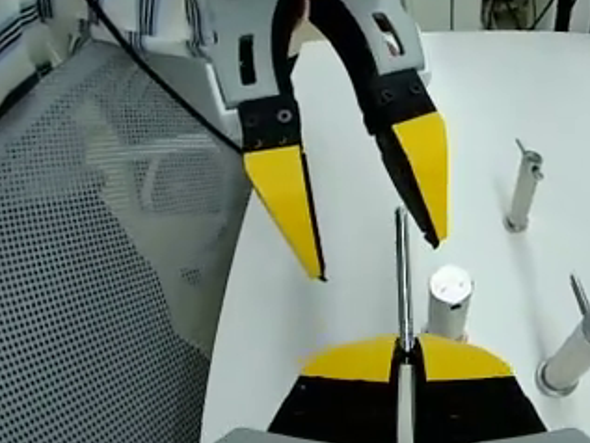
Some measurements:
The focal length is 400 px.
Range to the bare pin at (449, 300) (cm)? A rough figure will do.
16 centimeters
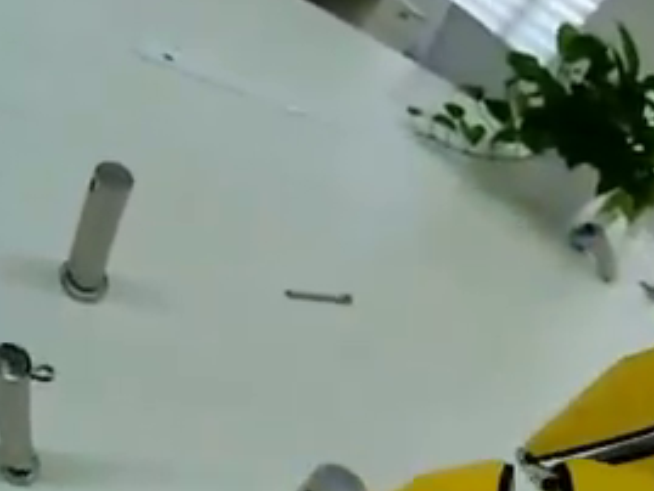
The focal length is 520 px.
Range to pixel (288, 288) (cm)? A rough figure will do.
33 centimeters
